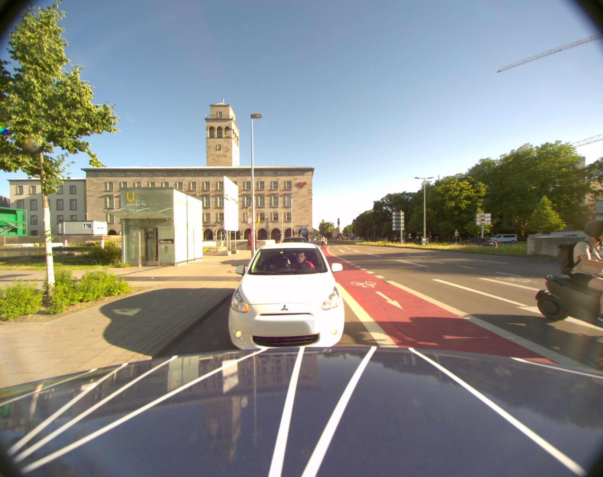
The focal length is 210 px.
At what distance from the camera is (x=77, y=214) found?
191 ft

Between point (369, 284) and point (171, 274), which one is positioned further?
point (171, 274)

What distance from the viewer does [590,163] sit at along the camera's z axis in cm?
5259

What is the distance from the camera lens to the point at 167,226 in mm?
11281

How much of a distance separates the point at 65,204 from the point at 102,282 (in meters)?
80.1

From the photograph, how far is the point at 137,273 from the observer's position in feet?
32.4

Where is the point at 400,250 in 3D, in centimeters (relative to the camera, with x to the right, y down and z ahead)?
(1048, 104, 2266)

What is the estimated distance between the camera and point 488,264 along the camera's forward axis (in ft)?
36.0

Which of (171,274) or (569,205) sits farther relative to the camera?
(569,205)

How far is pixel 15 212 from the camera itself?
46.9 metres

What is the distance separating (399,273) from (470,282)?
8.33ft

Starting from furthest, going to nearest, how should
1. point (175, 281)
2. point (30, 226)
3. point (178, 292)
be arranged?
point (30, 226) > point (175, 281) > point (178, 292)

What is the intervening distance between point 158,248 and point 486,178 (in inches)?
3342

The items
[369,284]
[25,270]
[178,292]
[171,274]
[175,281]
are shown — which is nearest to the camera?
[178,292]

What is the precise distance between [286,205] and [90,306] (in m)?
52.1

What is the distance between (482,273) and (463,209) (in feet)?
197

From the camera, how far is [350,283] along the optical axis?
7773 millimetres

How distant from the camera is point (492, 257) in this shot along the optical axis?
559 inches

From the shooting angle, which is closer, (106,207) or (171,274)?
(171,274)

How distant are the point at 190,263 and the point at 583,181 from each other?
95.6 meters

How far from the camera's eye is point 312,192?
2205 inches

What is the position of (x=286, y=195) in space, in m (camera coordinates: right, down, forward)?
(-4.30, -11.91, 55.91)

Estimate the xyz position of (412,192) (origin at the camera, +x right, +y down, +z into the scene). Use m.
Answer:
(38.81, -17.16, 74.83)
